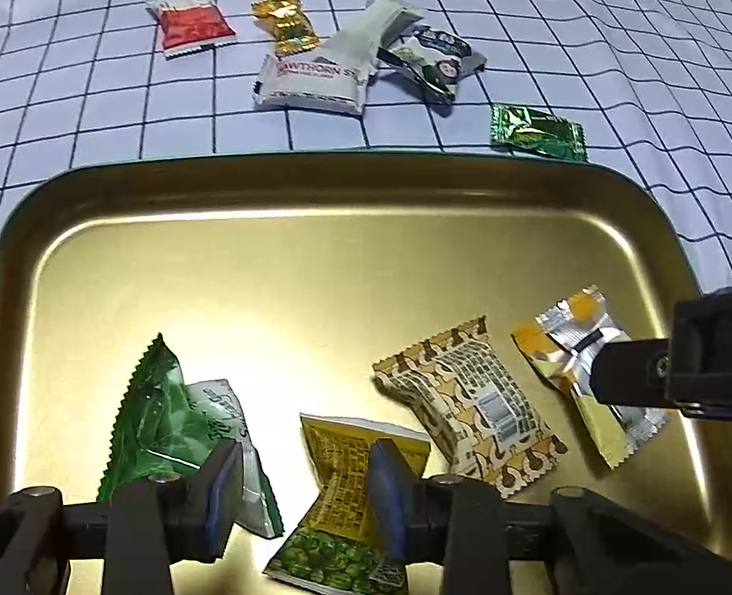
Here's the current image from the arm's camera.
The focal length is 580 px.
Please tell me the depth of the point at (420,421) as seen from the camera.
0.214 m

Okay, the point at (197,58) versus the point at (226,379): which one's closer to the camera?
the point at (226,379)

From the camera, how far is the point at (133,237)?
0.232 m

Please estimate how far the point at (490,289) lies from the point at (161,589).
0.206 m

I need to know which is nearer the camera, the point at (111,317) or the point at (490,289).
the point at (111,317)

How far does the point at (133,237) sit from the point at (420,421)?
0.142 m

Give me the depth of the point at (161,589).
0.063 m

